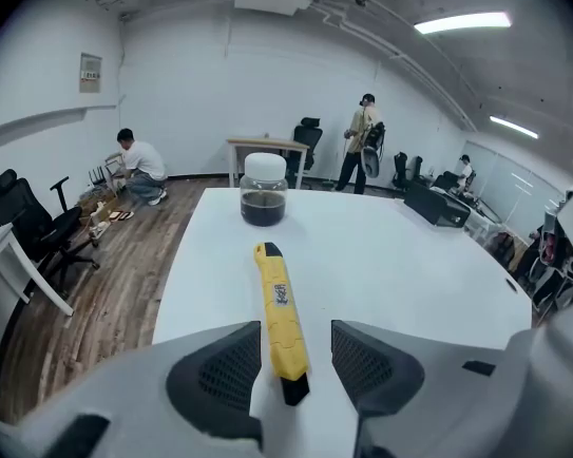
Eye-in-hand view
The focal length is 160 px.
<question>The yellow utility knife located at (x=280, y=308) to the surface at (x=298, y=343), how far in cm?</question>
<answer>approximately 3.3 cm</answer>
<question>distance from camera to the yellow utility knife located at (x=280, y=308) in cm?</question>
<answer>approximately 12.7 cm</answer>
<question>depth from camera for the surface at (x=189, y=153)
(in cm)</question>
<answer>approximately 230.3 cm</answer>
<question>How far is the surface at (x=308, y=205) from where the picture was taken in cm?</question>
<answer>approximately 35.1 cm</answer>
<question>Which is closer to where the photo was taken from, the surface at (x=298, y=343) or the surface at (x=231, y=168)?</question>
<answer>the surface at (x=298, y=343)</answer>
<question>From the camera's viewpoint, is the surface at (x=303, y=381) closer in than the surface at (x=239, y=205)?</question>
<answer>yes</answer>
<question>For this image, determine the depth of the surface at (x=280, y=174). (in cm)</question>
<answer>approximately 22.8 cm</answer>
